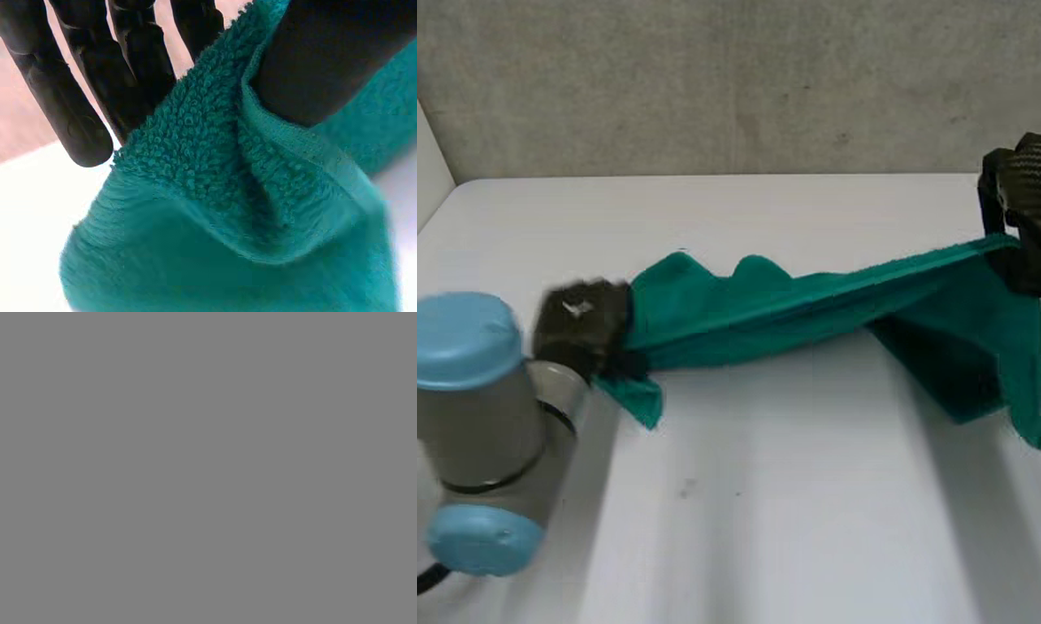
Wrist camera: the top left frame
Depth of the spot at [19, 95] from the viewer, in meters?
Approximately 0.593 m
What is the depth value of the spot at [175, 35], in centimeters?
Approximately 67.0 cm
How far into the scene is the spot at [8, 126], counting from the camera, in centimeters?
Approximately 59.8 cm
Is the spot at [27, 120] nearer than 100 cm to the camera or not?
Yes
